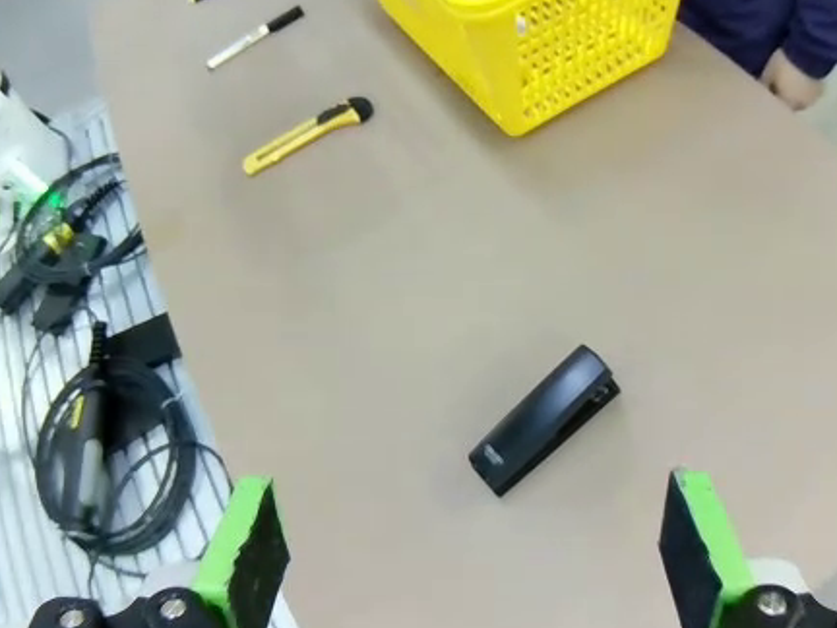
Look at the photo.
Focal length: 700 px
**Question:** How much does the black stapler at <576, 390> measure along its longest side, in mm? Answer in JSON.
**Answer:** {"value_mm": 112}

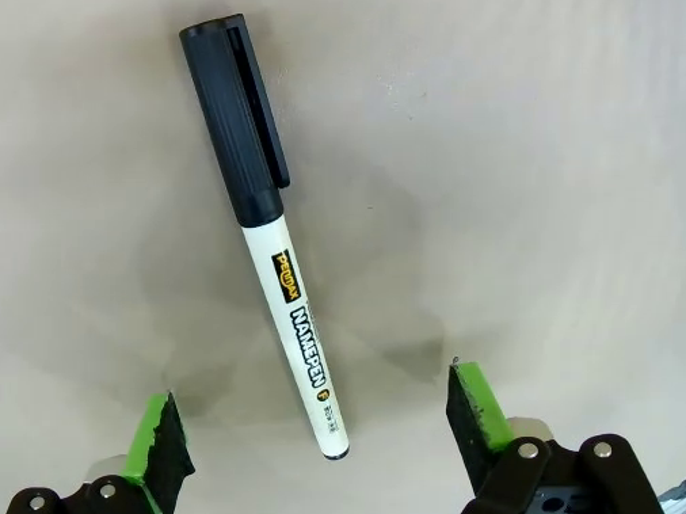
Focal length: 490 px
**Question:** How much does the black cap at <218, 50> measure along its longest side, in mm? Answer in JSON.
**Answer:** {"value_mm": 51}

